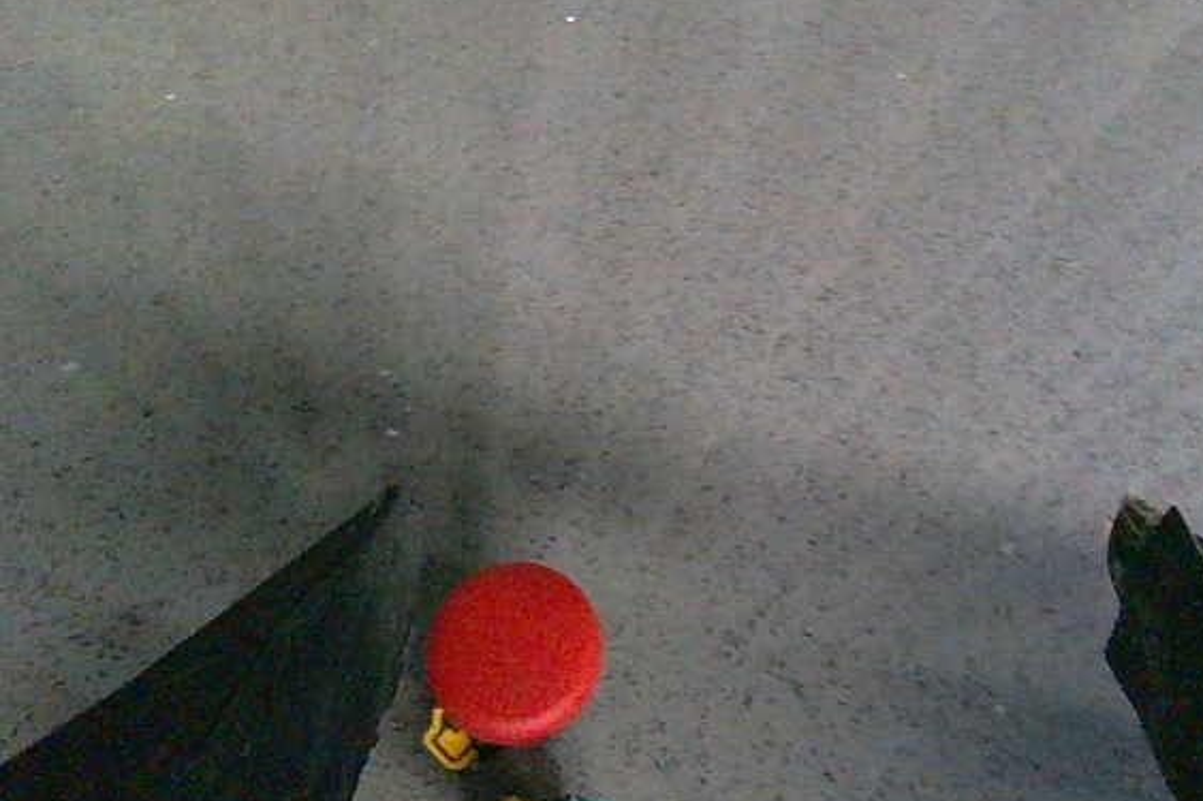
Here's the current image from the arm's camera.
> Looking at the picture, what's the actual width of the round red cap located at (516, 644) in meters?
0.037 m
> Along the viewing direction, how far away is the round red cap located at (516, 644) in meters?
0.182 m
